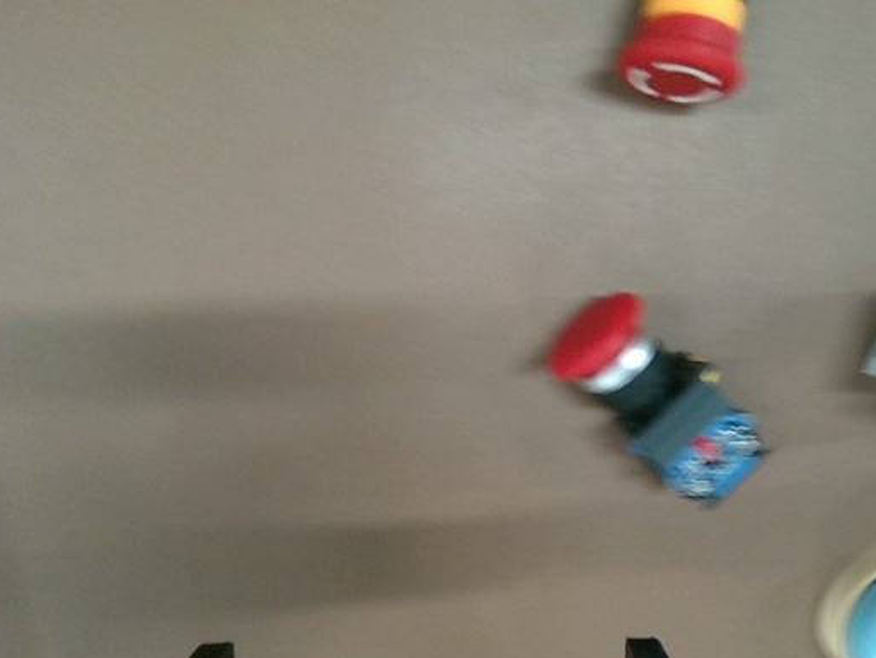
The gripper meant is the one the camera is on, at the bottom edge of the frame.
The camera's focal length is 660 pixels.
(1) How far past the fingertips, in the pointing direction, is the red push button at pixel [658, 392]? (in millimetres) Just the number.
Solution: 66
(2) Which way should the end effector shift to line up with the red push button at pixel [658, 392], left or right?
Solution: right
